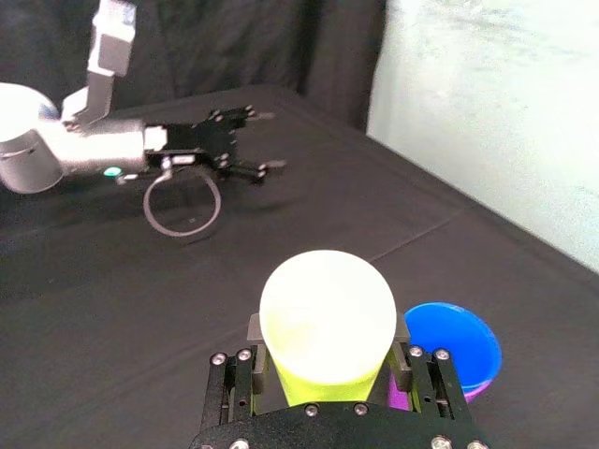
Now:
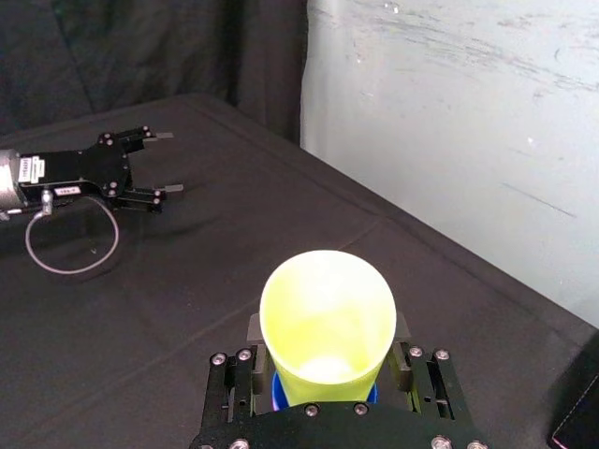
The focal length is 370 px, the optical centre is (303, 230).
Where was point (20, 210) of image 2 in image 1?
[136, 176]
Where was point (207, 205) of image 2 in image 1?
[290, 186]
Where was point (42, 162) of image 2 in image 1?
[165, 131]
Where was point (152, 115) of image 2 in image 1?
[230, 102]
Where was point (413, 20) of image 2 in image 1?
[494, 18]
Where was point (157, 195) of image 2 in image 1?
[261, 169]
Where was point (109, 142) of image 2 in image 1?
[218, 118]
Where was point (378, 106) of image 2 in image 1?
[447, 104]
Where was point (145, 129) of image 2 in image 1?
[248, 109]
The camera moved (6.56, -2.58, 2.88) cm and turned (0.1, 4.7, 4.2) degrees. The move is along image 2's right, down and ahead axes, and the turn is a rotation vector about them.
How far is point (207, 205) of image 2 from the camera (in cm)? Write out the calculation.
Same point in image 1: (290, 186)
Lens distortion: small
Corrected for the turn = (290, 186) rotated by (-0.1, -4.7, -4.2) degrees = (256, 189)
Shift in x = 256 - 207 = 49 px
Pixels from centre = 256 - 303 = -47 px
Depth = (focal length · move right - pixels from centre · move ahead) / shift = (370 · 6.56 - (-47) · 2.88) / 49 = (2427.2 - (-135.36)) / 49 = 2562.56 / 49 = 52.3 cm
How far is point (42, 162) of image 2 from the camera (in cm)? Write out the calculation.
Same point in image 1: (165, 131)
Lens distortion: small
Corrected for the turn = (165, 131) rotated by (-0.1, -4.7, -4.2) degrees = (122, 140)
Shift in x = 122 - 42 = 80 px
Pixels from centre = 122 - 303 = -181 px
Depth = (focal length · move right - pixels from centre · move ahead) / shift = (370 · 6.56 - (-181) · 2.88) / 80 = (2427.2 - (-521.28)) / 80 = 2948.48 / 80 = 36.9 cm
